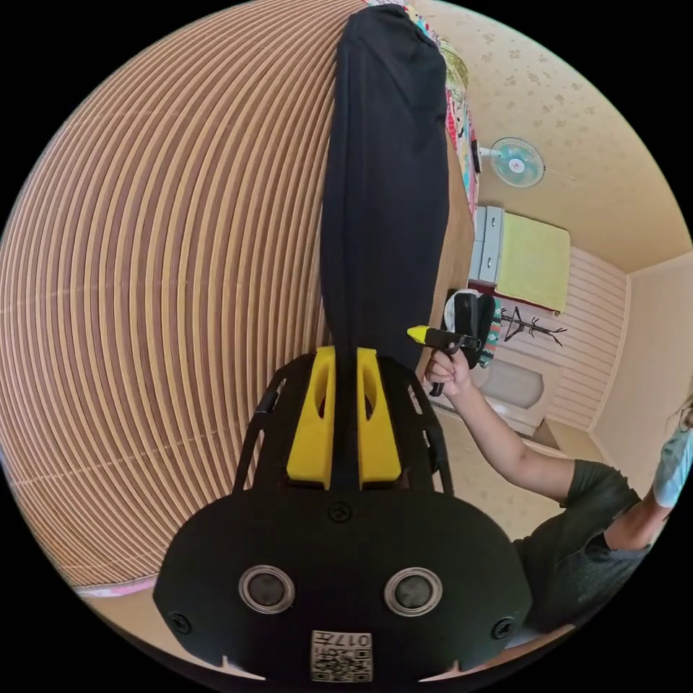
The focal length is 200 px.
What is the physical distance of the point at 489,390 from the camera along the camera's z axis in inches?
101.40

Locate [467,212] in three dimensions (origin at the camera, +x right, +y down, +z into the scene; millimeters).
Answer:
(586, -694, 760)

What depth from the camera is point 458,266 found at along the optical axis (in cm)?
78.7

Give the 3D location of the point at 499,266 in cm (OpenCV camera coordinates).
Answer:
(166.4, -95.5, 176.5)

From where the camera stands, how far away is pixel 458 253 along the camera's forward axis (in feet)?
2.374

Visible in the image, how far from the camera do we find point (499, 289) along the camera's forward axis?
1.930 m

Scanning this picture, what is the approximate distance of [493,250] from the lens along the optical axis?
175.2 cm

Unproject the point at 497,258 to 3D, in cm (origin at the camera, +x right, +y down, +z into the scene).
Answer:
(164.9, -104.4, 174.9)

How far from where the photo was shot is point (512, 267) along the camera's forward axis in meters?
1.778

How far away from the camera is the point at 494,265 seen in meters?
1.787

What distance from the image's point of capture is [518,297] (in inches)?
72.22

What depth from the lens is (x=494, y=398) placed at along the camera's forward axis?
254.9cm
